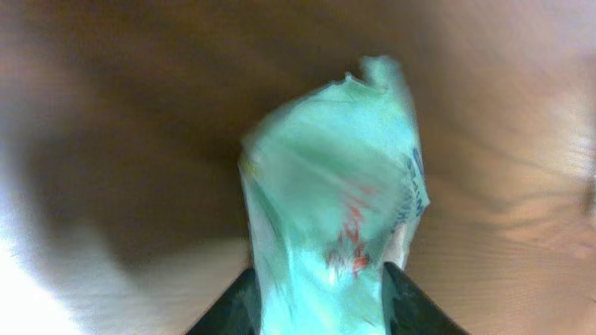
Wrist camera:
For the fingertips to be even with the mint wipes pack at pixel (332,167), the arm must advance 3.6 cm.
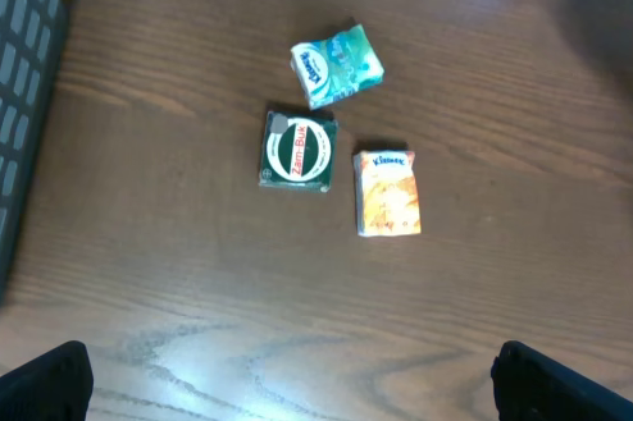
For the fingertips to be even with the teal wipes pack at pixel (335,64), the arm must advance 30.8 cm.
